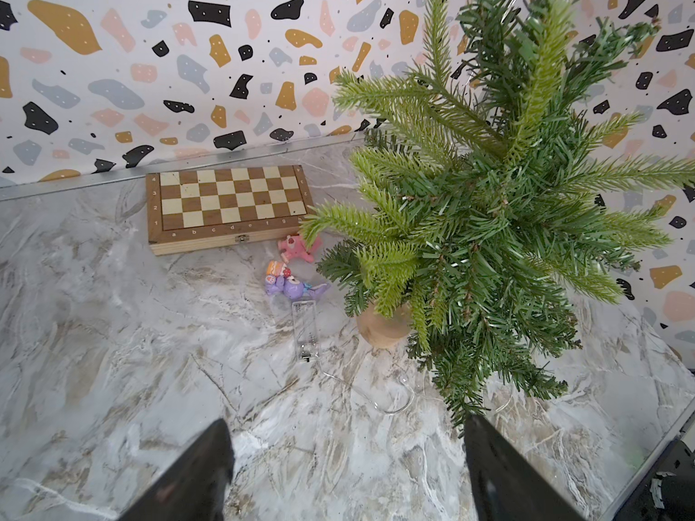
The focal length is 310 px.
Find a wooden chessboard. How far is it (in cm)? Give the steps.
Position in the image: (208, 208)
Edge pixels: (225, 169), (232, 244)
Size in the image = sqrt((232 - 225)^2 + (244 - 169)^2) = 75 px
Actual size ≈ 12.0 cm
Depth = focal length * actual size / size in the image = 310 * 12.0 / 75 = 49.6 cm
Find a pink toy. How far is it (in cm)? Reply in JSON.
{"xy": [293, 248], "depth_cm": 47.2}
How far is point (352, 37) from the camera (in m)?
0.519
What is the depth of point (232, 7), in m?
0.404
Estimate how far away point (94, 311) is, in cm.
38.3
